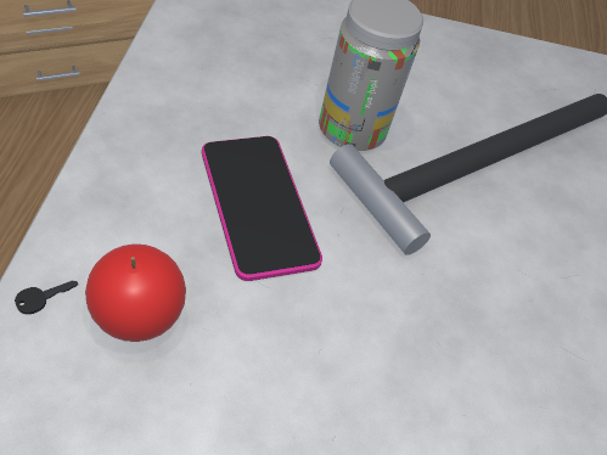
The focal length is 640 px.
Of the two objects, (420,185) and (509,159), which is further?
(509,159)

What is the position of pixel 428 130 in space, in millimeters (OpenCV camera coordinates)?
(123, -95, 634)

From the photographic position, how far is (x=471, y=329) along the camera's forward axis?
498 mm

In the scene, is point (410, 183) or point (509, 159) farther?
point (509, 159)

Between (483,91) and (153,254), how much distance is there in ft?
1.390

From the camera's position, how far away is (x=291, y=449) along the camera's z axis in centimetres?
41.6

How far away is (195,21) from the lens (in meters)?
0.686

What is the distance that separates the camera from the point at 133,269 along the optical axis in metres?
0.410

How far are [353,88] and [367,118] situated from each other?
34mm

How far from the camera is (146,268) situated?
413 millimetres

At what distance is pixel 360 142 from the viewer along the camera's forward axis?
58.4 centimetres

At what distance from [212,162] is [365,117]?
139mm

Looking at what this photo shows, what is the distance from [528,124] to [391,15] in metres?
0.195

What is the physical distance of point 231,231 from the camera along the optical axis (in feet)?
1.671

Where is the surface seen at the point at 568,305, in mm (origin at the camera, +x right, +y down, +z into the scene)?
(217, 64, 527)

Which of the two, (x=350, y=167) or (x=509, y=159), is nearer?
(x=350, y=167)

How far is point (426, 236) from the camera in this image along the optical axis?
52.4 centimetres
